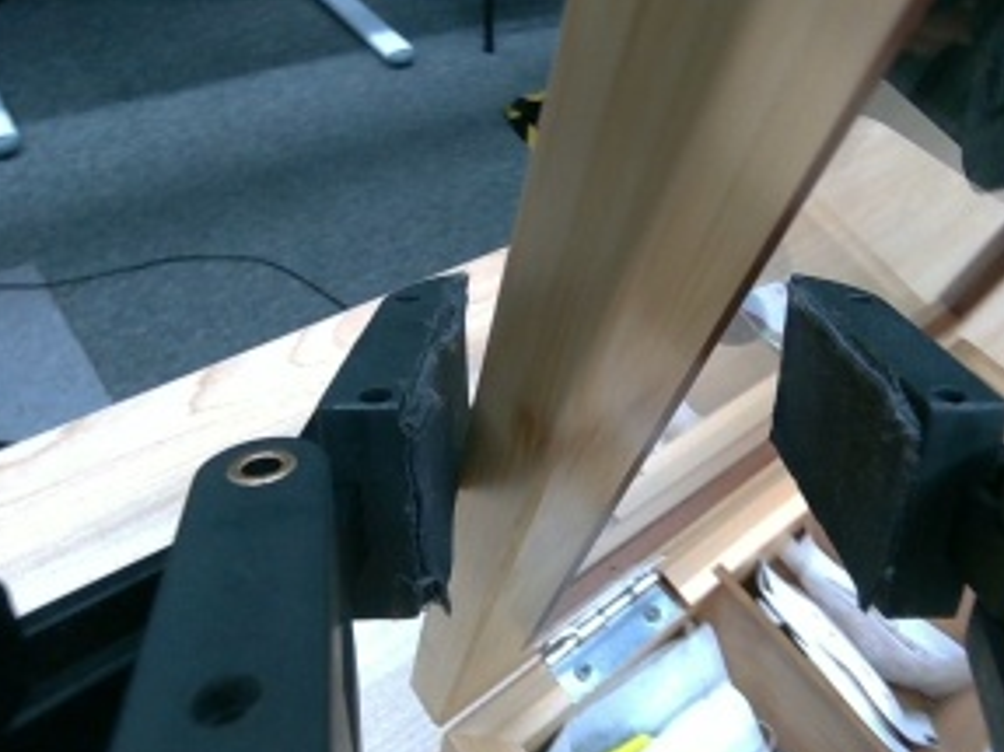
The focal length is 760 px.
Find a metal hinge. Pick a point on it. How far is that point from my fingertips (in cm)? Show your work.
Where the fingertips would meet: at (641, 370), depth ≈ 11.2 cm
Metal hinge: at (592, 648), depth ≈ 18.2 cm
Forward = object depth - fingertip depth = 18.2 - 11.2 = 7.0 cm
Right of the fingertips ≈ -0.5 cm
Down from the fingertips ≈ 6.8 cm
Total distance = √(forward² + right² + down²) = √(7.0² + (-0.5)² + 6.8²) = 9.8 cm
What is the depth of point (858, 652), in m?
0.225
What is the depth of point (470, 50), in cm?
176.7
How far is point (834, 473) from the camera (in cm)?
9.3
